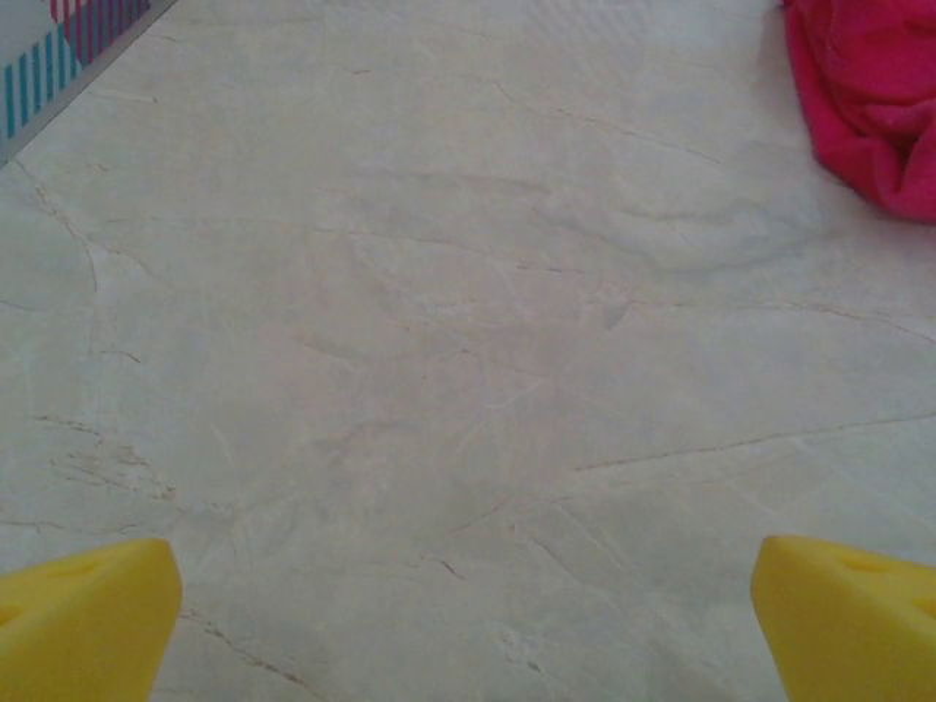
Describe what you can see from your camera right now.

I'm looking down at a pale, marble-look surface that is mostly empty. A bright pinkish-red piece of fabric lies in the top right corner, and part of something white with coloured stripes shows in the top left. My two yellow gripper fingers are visible at the bottom left and right.

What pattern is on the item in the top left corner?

Teal and pinkish stripes

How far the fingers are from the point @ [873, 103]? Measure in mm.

220

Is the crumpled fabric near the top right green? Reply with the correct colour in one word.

Pink

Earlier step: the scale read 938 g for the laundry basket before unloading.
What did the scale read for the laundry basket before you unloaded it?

938 g

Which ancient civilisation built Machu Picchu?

The Inca

